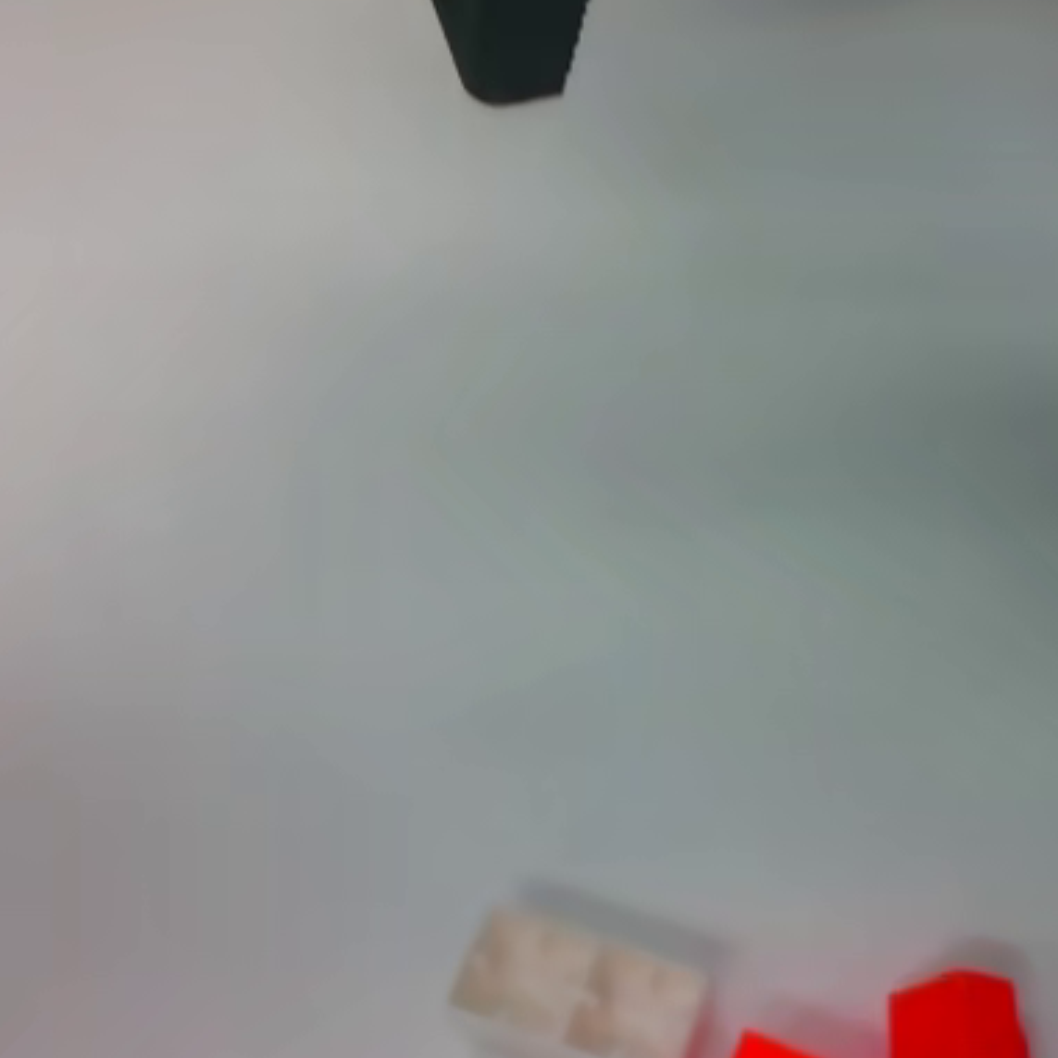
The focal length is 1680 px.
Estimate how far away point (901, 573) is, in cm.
25.5
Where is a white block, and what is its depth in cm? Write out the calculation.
Position in the image: (562, 995)
Edge pixels: (466, 961), (691, 1042)
Size in the image = √((691 - 466)² + (1042 - 961)²) = 239 px
True size ≈ 3.1 cm
Distance = focal length × true size / size in the image = 1680 × 3.1 / 239 = 21.8 cm
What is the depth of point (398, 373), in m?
0.27
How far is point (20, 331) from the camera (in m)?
0.28
